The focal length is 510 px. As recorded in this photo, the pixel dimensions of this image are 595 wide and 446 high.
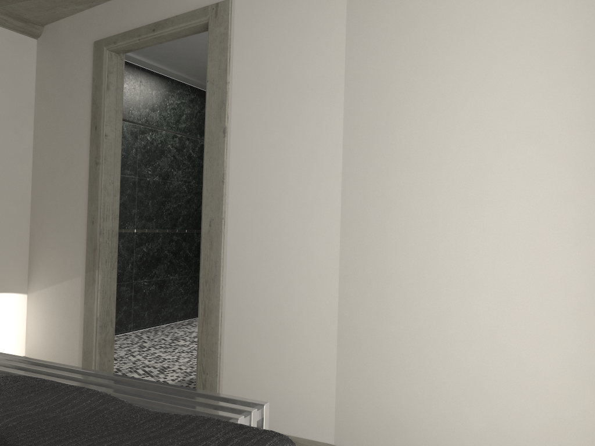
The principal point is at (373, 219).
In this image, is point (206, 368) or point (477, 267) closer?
point (477, 267)

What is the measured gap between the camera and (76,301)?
153 inches

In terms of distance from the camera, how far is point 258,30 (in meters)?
2.96

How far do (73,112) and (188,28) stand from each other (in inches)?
56.1

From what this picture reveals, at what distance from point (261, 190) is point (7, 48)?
288 cm

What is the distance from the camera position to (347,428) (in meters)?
2.67

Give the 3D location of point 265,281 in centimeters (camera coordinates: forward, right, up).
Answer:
(290, -62, -36)

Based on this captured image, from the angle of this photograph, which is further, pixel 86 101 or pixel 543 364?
pixel 86 101

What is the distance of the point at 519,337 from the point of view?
7.21 feet

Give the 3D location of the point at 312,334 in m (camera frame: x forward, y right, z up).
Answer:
(2.77, -0.33, -0.63)

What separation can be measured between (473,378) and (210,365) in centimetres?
161

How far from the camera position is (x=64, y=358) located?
13.0 ft

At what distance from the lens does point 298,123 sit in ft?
9.32

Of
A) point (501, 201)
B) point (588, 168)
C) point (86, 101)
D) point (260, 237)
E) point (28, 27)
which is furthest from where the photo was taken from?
point (28, 27)

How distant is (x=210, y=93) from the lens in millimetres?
3102

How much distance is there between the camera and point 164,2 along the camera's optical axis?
3.40 metres

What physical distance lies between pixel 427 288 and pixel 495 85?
995 millimetres

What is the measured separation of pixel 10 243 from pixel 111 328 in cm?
123

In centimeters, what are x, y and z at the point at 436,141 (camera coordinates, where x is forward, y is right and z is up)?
(243, 30, 37)

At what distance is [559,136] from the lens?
2130mm

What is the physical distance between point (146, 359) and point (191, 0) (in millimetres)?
2890

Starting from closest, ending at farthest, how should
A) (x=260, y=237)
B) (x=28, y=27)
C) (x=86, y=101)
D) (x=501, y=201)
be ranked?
1. (x=501, y=201)
2. (x=260, y=237)
3. (x=86, y=101)
4. (x=28, y=27)

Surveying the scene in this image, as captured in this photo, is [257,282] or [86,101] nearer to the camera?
[257,282]
